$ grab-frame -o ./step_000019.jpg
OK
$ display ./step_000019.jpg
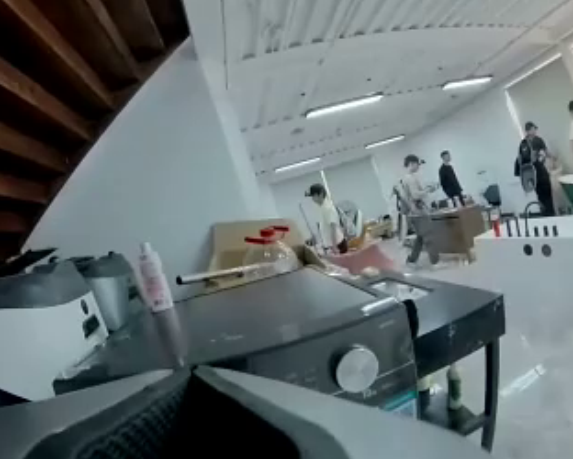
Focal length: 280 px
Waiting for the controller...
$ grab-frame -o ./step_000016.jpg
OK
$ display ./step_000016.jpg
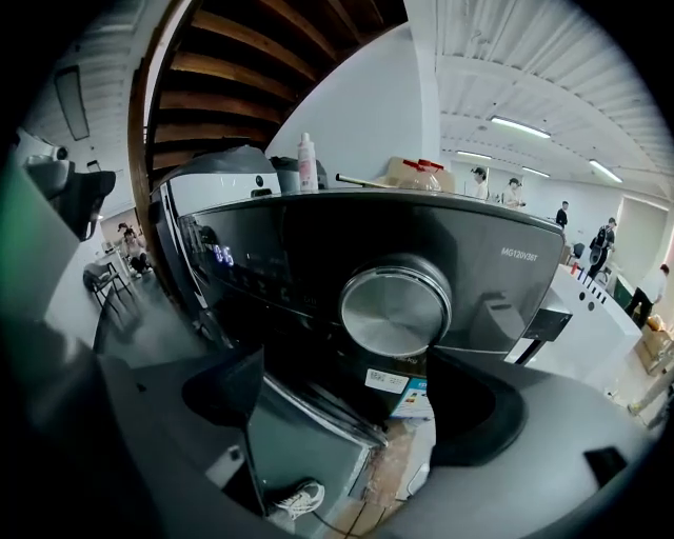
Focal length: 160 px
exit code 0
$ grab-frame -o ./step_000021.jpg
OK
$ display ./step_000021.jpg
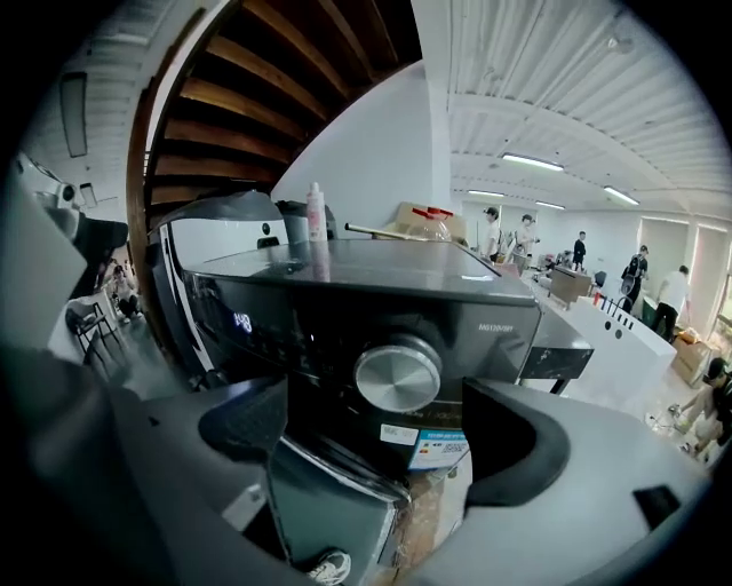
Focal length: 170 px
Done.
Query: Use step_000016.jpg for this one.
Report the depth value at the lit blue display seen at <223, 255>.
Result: 16 cm.
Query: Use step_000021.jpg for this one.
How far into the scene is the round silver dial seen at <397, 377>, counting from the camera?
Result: 11 cm.
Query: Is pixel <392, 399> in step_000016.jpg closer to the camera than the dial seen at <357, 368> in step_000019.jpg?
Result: Yes.
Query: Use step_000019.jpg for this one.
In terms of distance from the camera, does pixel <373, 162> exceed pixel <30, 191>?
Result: Yes.
